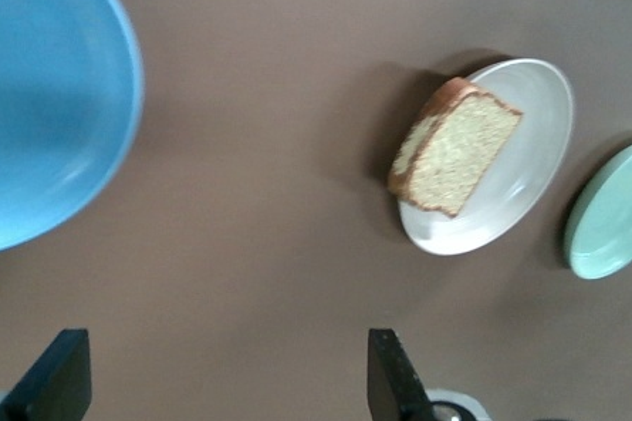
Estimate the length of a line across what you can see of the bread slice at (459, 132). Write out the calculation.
Real size ≈ 10.3 cm
Edges: (414, 205), (486, 91)
Apparent size = √((486 − 414)² + (205 − 91)²) = 135 px
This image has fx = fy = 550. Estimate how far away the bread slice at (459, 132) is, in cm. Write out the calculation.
Distance from the camera = focal length × real size ÷ apparent size = 550 × 10.3 ÷ 135 = 42.0 cm
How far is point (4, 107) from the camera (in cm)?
30.7
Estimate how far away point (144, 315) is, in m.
0.428
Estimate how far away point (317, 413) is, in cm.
59.4
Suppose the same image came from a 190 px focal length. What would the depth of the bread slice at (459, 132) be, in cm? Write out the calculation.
Distance from the camera = focal length × real size ÷ apparent size = 190 × 10.3 ÷ 135 = 14.5 cm
